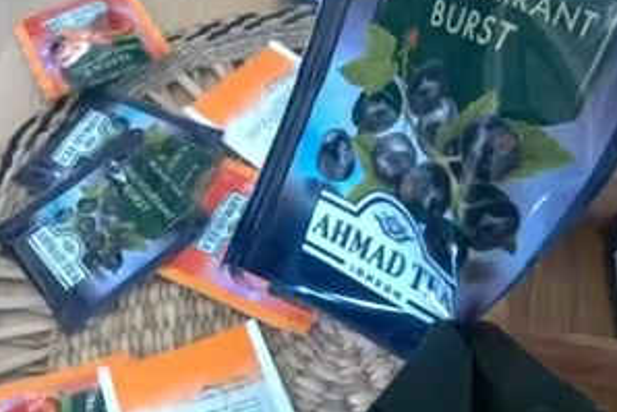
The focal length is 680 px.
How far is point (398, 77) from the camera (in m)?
0.110
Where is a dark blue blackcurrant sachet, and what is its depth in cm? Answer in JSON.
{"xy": [491, 65], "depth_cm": 10.4}
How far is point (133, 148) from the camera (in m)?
0.314
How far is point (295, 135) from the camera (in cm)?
11.9
